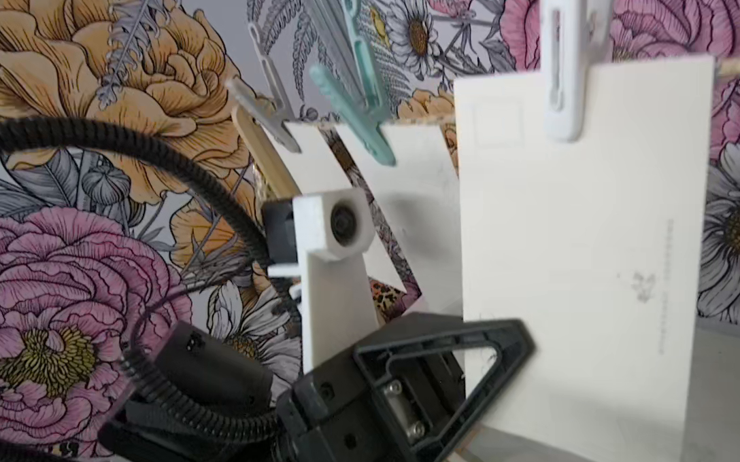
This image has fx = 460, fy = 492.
Q1. Who's farther from the camera here, the spot at pixel (635, 430) or the white peg @ (564, 45)?
1) the spot at pixel (635, 430) 2) the white peg @ (564, 45)
A1. 1

Q2. So is the spot at pixel (351, 207) further from the camera than 50 centimetres, would you say?
1) Yes 2) No
A2. 2

Q3. How much distance separates the camera from the spot at pixel (610, 277)?
1) 21.1 centimetres 2) 10.5 centimetres 3) 14.9 centimetres
A3. 3

Q4. What's the straight distance from the white peg @ (564, 45) over to the spot at pixel (610, 277)?
1) 4.6 centimetres 2) 12.4 centimetres 3) 7.5 centimetres
A4. 3

Q5. Can you tell me whether the spot at pixel (471, 39) or the spot at pixel (484, 287) is closer to the camera?
1) the spot at pixel (484, 287) 2) the spot at pixel (471, 39)
A5. 1

Q6. Measure the straight-line distance from the spot at pixel (129, 222) to the spot at pixel (484, 287).
1) 32.4 centimetres 2) 64.2 centimetres
A6. 2

